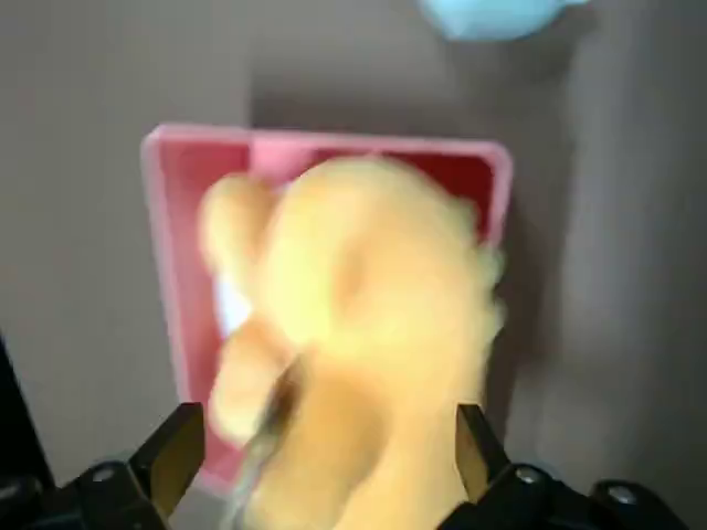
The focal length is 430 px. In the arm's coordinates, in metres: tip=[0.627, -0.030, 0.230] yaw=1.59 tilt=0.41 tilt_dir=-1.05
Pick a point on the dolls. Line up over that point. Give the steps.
Dolls: at (365, 287)
Where the gripper would land: (380, 344)
Offset right in the picture ≈ -0.012 m
Offset up in the picture ≈ 0.024 m
Picture right, in the arm's axes = (cos(yaw), sin(yaw)) = (cos(1.59), sin(1.59)) = (-0.019, 1.000)
Picture up, in the arm's axes = (-sin(yaw), cos(yaw)) = (-1.000, -0.019)
Move = offset right × picture right + offset up × picture up = -0.012 × (-0.019, 1.000) + 0.024 × (-1.000, -0.019) = (-0.024, -0.012) m
Goal = tip + move = (0.627, -0.030) + (-0.024, -0.012) = (0.603, -0.042) m
Distance to move = √((-0.024)² + (-0.012)²) = 0.027 m
Lined up before the move (within 0.02 m)? 0.027 ≥ 0.02, so no
